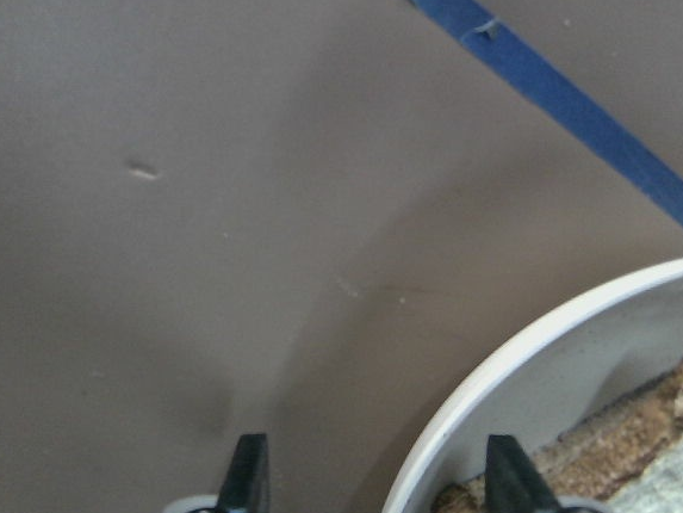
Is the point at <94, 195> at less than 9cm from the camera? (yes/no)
No.
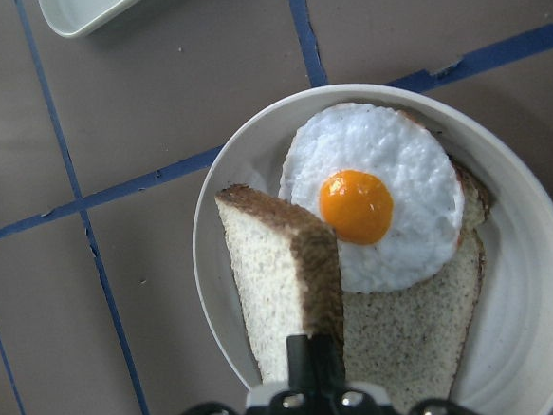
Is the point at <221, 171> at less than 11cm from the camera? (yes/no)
No.
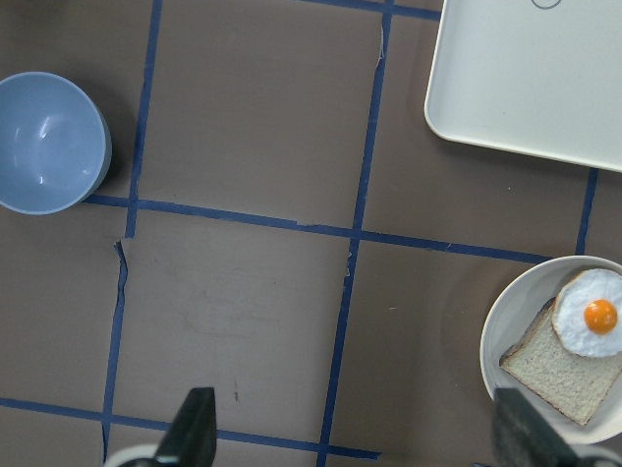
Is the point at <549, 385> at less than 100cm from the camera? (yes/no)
Yes.
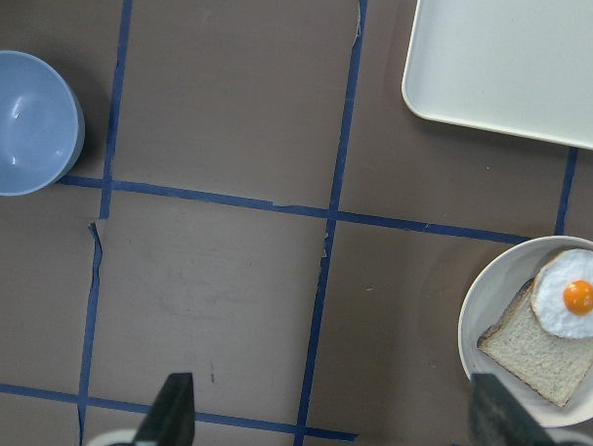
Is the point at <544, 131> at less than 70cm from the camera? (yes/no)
Yes.
